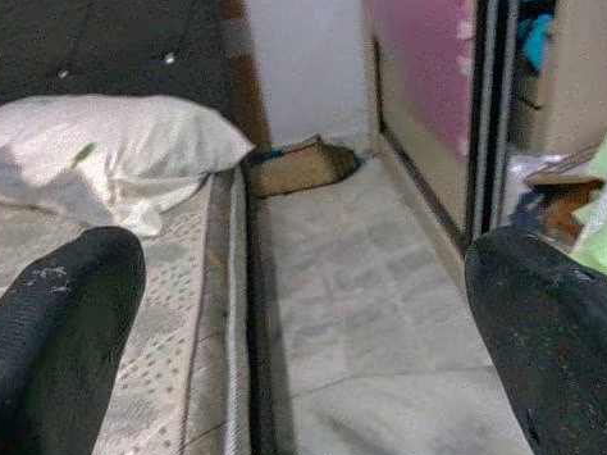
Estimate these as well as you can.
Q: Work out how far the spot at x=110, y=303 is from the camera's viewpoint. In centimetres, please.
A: 8.3
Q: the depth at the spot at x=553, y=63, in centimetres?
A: 94.8
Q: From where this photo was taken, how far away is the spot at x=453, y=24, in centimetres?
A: 101.0
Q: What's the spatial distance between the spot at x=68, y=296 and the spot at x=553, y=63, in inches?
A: 41.1
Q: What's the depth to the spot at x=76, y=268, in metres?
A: 0.075
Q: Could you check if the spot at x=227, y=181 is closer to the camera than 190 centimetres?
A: yep
